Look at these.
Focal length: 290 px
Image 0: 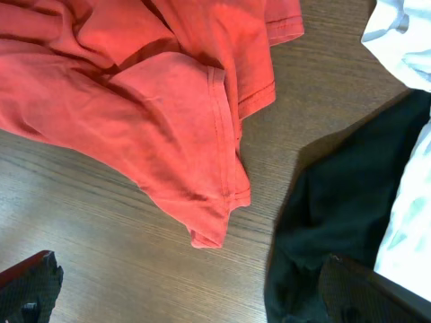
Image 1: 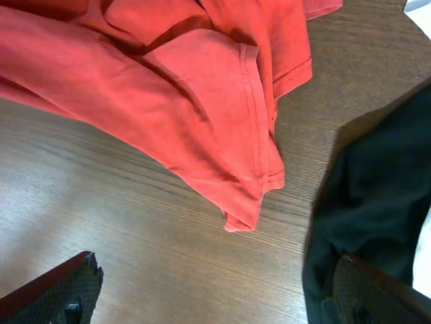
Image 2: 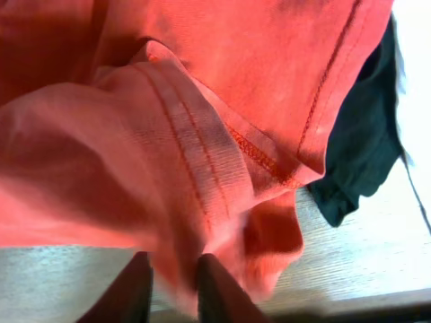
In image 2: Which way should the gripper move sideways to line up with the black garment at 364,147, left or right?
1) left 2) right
2)
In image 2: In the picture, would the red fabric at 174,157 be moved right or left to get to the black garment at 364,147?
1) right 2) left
1)
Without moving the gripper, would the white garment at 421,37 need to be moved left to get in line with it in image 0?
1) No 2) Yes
2)
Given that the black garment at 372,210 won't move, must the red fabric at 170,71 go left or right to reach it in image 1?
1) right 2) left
1)
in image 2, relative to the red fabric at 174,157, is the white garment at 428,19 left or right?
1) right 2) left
1)
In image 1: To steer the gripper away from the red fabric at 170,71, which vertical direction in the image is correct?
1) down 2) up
1)
